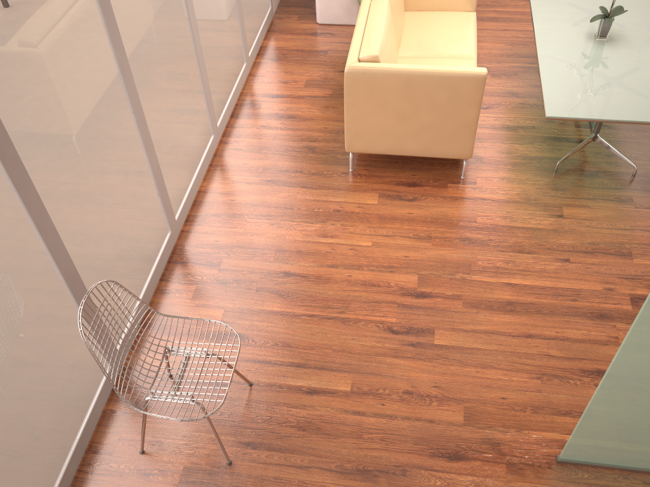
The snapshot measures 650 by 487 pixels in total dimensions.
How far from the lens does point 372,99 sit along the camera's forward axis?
4021mm

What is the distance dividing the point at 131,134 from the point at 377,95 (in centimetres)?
155

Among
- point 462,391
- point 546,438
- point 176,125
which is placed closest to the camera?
point 546,438

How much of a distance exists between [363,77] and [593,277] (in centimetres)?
184

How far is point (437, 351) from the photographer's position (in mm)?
3326

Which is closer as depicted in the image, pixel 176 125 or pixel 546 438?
pixel 546 438

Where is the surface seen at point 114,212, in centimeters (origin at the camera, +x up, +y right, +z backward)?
(15, -106, -315)

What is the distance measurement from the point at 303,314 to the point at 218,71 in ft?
6.84

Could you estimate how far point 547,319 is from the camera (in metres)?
3.45

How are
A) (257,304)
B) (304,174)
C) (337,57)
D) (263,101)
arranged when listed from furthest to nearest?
1. (337,57)
2. (263,101)
3. (304,174)
4. (257,304)

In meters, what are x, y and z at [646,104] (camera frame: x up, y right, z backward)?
(0.85, 1.99, -3.91)

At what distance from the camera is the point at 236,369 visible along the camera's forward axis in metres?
3.29

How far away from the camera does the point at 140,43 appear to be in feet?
11.0

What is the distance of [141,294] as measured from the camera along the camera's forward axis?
353 centimetres

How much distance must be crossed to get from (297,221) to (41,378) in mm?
1971

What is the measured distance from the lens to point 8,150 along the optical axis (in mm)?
2305

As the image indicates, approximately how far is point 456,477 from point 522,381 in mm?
665

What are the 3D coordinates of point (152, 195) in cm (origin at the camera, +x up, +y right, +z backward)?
(27, -99, -360)

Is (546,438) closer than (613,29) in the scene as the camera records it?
Yes

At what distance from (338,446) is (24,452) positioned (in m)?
1.38

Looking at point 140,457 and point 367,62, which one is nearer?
point 140,457

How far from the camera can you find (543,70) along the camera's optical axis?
4237 mm

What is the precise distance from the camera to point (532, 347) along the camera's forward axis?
10.9ft
